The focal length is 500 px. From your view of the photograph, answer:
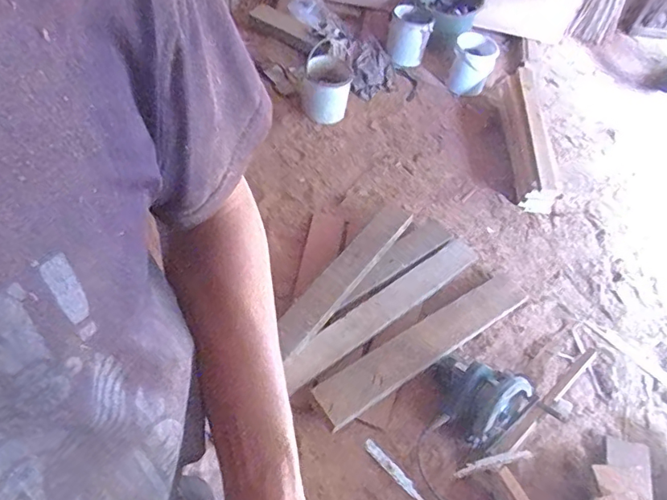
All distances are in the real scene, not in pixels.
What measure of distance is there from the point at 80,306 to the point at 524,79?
1.785 m

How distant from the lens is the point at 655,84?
178.6 centimetres

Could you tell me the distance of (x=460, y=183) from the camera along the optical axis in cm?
173.8

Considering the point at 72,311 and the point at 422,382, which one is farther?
the point at 422,382

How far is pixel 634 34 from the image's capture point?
185.8 cm

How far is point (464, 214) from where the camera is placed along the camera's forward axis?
1.658 metres

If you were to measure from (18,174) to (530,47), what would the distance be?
7.414 ft

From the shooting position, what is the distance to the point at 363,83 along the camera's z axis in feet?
6.141

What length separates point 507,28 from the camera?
79.49 inches

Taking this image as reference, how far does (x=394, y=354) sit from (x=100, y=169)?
3.823 feet

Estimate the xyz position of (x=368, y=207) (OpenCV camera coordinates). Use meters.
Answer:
(0.111, -0.136, 1.619)

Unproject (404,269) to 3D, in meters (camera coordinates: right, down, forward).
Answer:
(0.204, 0.057, 1.453)

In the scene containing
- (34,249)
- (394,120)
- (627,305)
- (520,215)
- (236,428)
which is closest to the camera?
(34,249)

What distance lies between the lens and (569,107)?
2.080m

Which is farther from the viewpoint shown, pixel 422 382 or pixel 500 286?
pixel 500 286

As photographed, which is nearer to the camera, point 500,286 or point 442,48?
point 500,286

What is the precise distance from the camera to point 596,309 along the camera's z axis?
1484mm

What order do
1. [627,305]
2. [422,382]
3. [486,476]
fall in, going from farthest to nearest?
[627,305] → [422,382] → [486,476]

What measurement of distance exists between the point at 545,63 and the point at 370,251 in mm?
1236

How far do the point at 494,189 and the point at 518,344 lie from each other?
1.864 feet

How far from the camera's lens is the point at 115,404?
247mm

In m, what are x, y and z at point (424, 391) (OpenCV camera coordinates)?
(0.235, 0.366, 1.302)

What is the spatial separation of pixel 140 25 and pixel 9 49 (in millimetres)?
62
